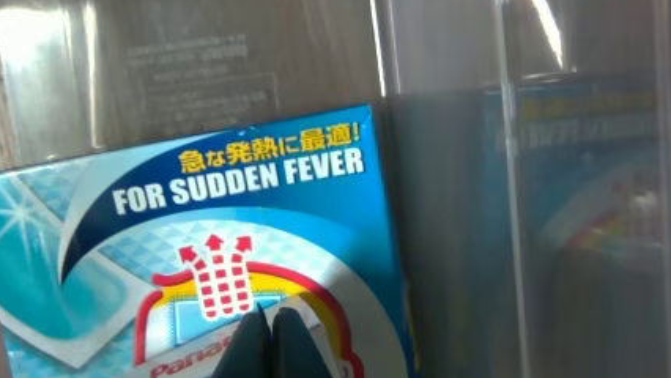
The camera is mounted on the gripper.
Please identify which of the spot at pixel (x=427, y=111) and the spot at pixel (x=233, y=150) is nearest the camera.
the spot at pixel (x=233, y=150)

What's the distance between the spot at pixel (x=520, y=358) and the spot at pixel (x=125, y=14)?
17.0 cm

What's farther from the viewpoint: the spot at pixel (x=451, y=112) or the spot at pixel (x=125, y=14)?
the spot at pixel (x=451, y=112)

